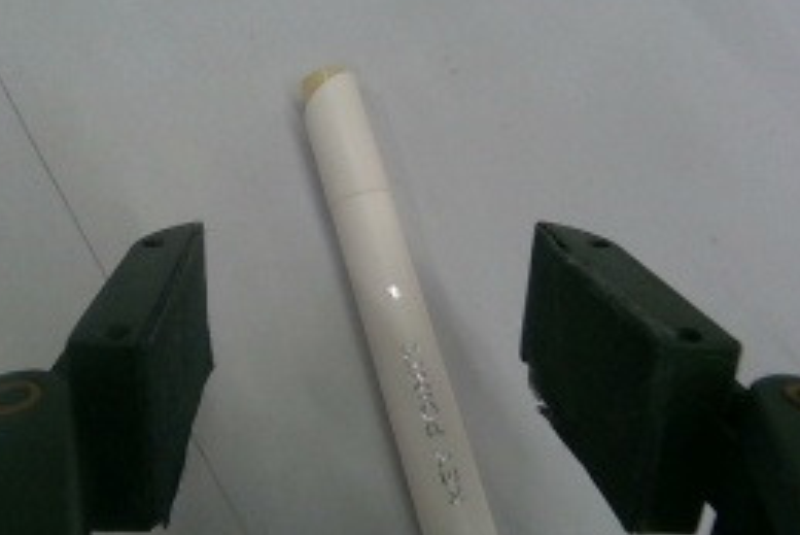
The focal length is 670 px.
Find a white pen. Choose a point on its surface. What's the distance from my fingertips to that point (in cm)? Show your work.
Where the fingertips would meet: at (361, 276), depth: about 11.2 cm
White pen: at (390, 332), depth: about 12.7 cm
Forward = object depth - fingertip depth = 12.7 - 11.2 = 1.5 cm
Right of the fingertips: about 0.7 cm
Down from the fingertips: about 1.1 cm
Distance = sqrt(forward^2 + right^2 + down^2) = sqrt(1.5^2 + 0.7^2 + 1.1^2) = 2.0 cm
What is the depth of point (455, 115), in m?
0.147
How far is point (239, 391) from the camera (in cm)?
13.3
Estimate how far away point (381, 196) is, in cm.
13.2
